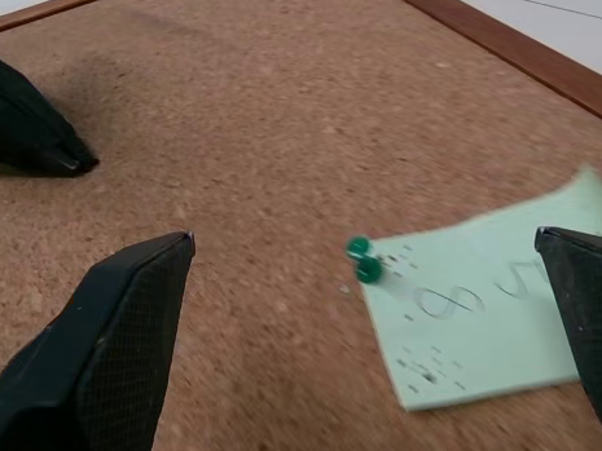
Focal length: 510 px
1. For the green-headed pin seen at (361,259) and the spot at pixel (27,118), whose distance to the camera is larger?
the spot at pixel (27,118)
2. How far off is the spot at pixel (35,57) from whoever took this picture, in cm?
25.8 centimetres
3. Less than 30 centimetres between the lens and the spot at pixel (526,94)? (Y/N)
Y
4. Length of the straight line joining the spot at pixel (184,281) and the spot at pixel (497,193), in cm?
9.8 centimetres
